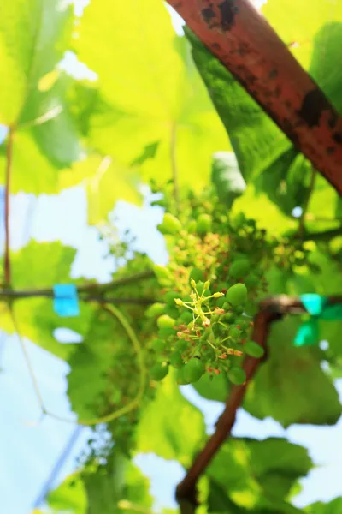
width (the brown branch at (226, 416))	11 millimetres
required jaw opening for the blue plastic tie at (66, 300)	27 millimetres
